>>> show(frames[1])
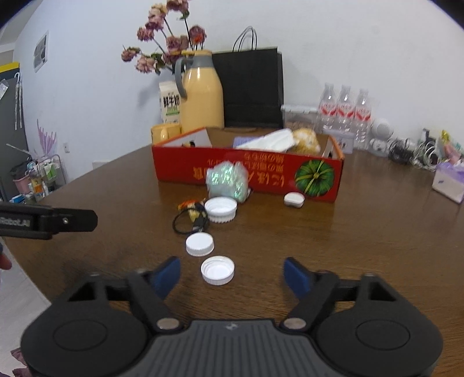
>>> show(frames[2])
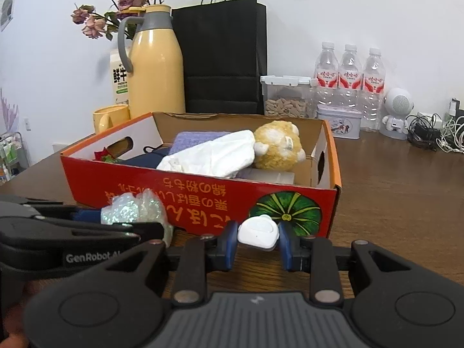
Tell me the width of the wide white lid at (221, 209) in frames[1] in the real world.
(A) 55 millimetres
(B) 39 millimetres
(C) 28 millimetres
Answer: (B)
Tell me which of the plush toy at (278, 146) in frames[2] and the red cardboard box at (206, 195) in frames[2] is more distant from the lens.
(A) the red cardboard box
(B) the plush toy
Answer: (B)
